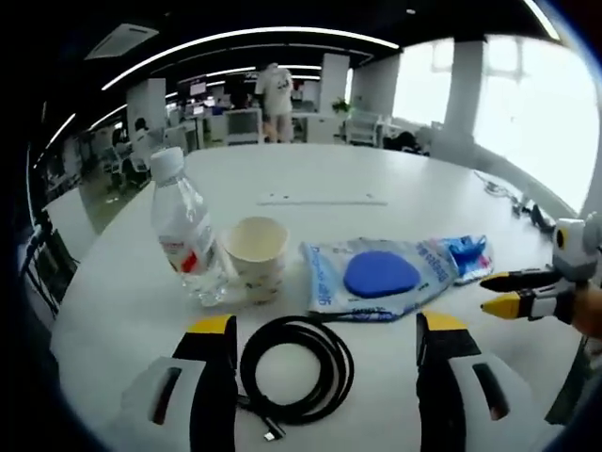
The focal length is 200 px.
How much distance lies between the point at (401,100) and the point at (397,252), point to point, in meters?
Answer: approx 4.232 m
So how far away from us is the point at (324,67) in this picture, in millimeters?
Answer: Somewhere near 3864 mm.
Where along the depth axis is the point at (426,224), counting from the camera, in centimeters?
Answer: 38.9 cm from the camera.
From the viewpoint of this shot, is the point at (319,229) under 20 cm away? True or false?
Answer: False
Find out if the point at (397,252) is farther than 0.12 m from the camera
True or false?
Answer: True
